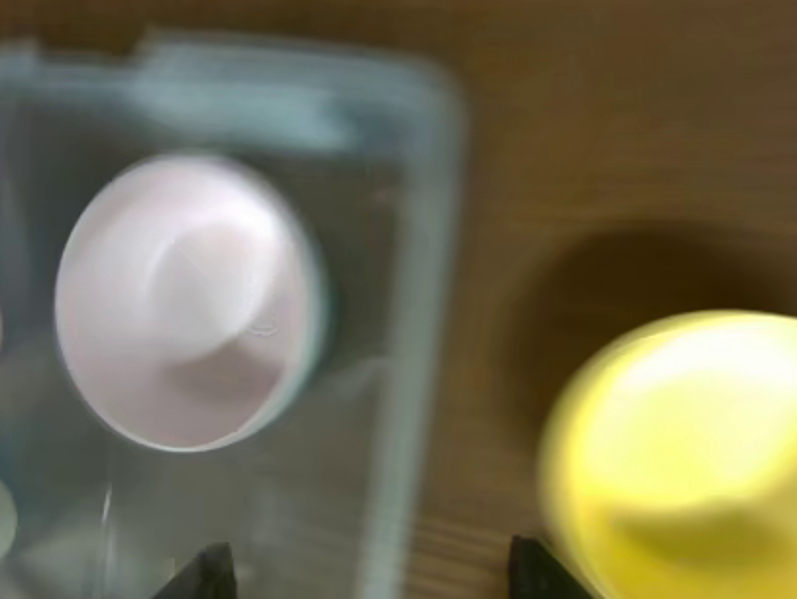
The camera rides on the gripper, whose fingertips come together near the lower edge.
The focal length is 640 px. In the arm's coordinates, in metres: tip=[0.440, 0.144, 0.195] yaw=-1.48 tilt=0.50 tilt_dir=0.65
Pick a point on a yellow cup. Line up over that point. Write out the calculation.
Yellow cup: at (762, 452)
Where the gripper would land: (484, 418)
Offset right in the picture ≈ 0.111 m
Offset up in the picture ≈ -0.008 m
Picture right, in the arm's axes = (cos(yaw), sin(yaw)) = (cos(-1.48), sin(-1.48)) = (0.091, -0.996)
Picture up, in the arm's axes = (-sin(yaw), cos(yaw)) = (0.996, 0.091)
Move = offset right × picture right + offset up × picture up = 0.111 × (0.091, -0.996) + (-0.008) × (0.996, 0.091) = (0.002, -0.111) m
New position = tip + move = (0.440, 0.144) + (0.002, -0.111) = (0.442, 0.033) m
Distance to move = √(0.002² + (-0.111)²) = 0.111 m
Lined up to begin with (within 0.02 m)? 0.111 ≥ 0.02, so no
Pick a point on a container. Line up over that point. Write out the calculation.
Container: at (330, 116)
Where the gripper would land: (484, 418)
Offset right in the picture ≈ -0.052 m
Offset up in the picture ≈ 0.119 m
Picture right, in the arm's axes = (cos(yaw), sin(yaw)) = (cos(-1.48), sin(-1.48)) = (0.091, -0.996)
Picture up, in the arm's axes = (-sin(yaw), cos(yaw)) = (0.996, 0.091)
Move = offset right × picture right + offset up × picture up = -0.052 × (0.091, -0.996) + 0.119 × (0.996, 0.091) = (0.114, 0.063) m
New position = tip + move = (0.440, 0.144) + (0.114, 0.063) = (0.554, 0.207) m
Distance to move = √(0.114² + 0.063²) = 0.130 m
Lined up to begin with (within 0.02 m)? 0.130 ≥ 0.02, so no
